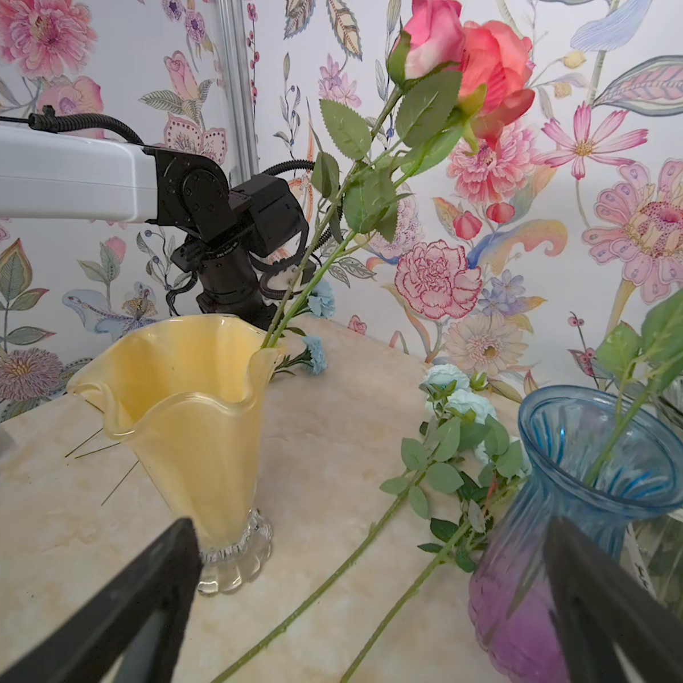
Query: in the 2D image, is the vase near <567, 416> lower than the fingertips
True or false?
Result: false
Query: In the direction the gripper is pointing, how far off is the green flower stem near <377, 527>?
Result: 0.225 m
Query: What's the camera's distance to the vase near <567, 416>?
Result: 0.281 m
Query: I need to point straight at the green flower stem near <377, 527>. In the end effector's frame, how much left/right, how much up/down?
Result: 0.005 m right; 0.288 m down
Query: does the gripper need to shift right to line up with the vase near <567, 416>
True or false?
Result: true
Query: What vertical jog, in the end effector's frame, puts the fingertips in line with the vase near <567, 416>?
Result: 0.092 m down
